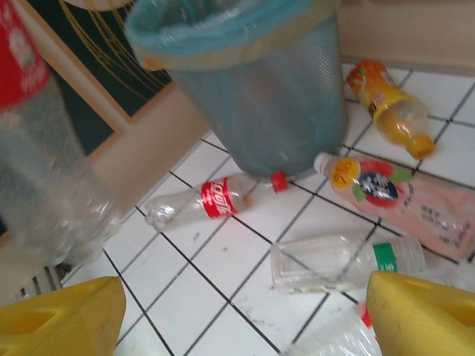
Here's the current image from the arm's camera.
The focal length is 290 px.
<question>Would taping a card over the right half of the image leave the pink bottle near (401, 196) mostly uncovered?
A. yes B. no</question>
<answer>B</answer>
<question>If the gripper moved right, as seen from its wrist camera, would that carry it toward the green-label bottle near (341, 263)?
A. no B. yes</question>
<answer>B</answer>
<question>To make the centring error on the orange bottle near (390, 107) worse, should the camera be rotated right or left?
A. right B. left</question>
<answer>B</answer>
